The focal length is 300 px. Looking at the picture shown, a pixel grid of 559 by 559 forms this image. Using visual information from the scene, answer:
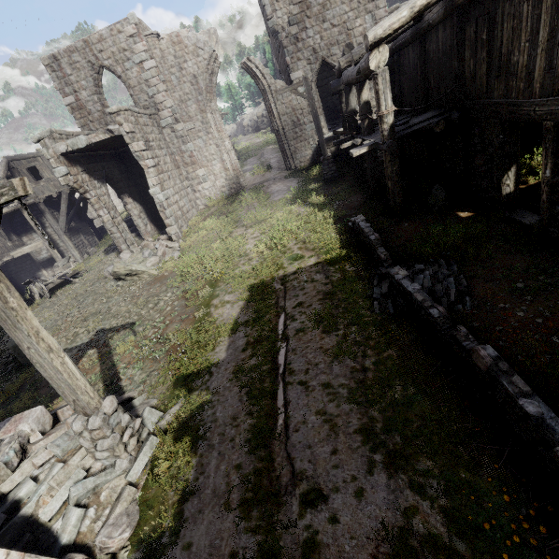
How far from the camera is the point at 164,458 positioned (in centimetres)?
515

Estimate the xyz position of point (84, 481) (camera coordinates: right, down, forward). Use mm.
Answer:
(-3023, 3135, 4730)

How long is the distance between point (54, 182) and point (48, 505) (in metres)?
24.0

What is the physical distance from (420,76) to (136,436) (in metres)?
12.7

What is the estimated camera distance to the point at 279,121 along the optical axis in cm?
1836

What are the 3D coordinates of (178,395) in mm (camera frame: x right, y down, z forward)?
(-2134, 2444, 6372)

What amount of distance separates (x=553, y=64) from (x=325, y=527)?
8236 millimetres

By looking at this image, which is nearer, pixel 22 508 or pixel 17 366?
pixel 22 508

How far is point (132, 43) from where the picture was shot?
16213mm

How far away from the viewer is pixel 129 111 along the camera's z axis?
47.6 feet

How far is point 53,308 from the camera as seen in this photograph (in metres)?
14.7

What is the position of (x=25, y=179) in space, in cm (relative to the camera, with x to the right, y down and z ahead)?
(-296, -117, 346)

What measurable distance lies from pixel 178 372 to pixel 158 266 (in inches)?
290

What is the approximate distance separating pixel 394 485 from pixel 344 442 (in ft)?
2.63

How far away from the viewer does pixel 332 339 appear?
6029 mm

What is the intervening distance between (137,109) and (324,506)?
1835 cm

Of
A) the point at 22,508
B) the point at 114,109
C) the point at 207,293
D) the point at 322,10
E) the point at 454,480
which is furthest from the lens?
the point at 322,10

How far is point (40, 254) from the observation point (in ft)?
75.0

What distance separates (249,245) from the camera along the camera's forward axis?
11.8 metres

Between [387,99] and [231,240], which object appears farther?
[231,240]

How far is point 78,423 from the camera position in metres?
4.88

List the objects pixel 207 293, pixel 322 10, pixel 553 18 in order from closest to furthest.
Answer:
pixel 553 18 → pixel 207 293 → pixel 322 10

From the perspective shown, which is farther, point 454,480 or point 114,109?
point 114,109
